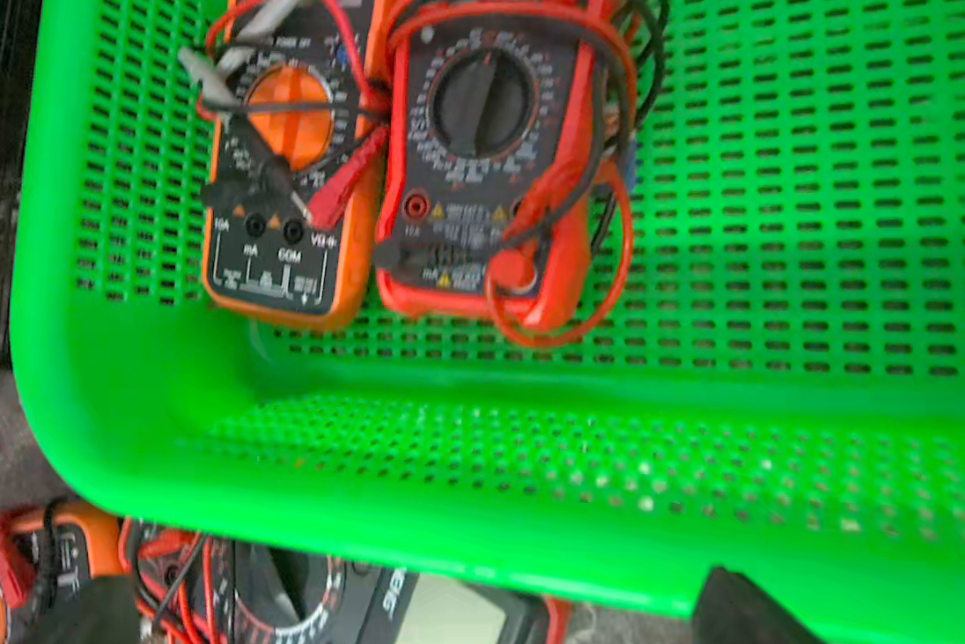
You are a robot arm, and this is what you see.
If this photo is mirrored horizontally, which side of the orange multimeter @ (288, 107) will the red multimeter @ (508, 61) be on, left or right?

left

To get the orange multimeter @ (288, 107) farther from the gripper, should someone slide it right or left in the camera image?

left

